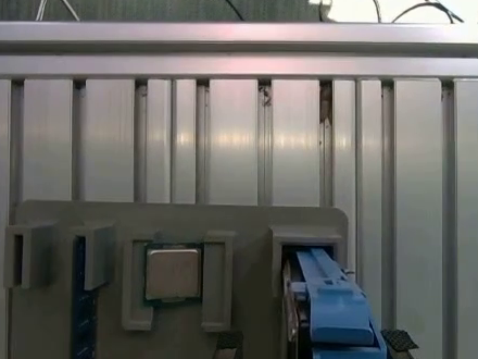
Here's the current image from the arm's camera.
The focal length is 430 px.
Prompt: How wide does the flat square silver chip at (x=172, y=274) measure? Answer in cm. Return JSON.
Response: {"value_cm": 3.2}

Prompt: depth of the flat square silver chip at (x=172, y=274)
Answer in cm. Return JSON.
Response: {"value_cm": 25.8}

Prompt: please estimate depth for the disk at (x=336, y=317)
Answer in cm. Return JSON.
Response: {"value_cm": 12.2}

